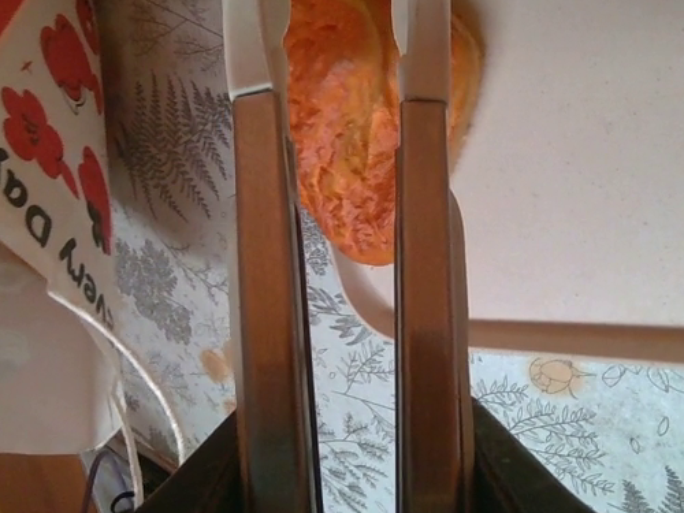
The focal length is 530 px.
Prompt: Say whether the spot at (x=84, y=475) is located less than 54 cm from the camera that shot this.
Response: no

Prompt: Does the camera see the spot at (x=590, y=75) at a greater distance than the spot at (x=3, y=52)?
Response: no

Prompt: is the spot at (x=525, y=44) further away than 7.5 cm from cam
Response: yes

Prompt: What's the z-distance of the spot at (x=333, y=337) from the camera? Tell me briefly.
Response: Estimated at 30.6 cm.

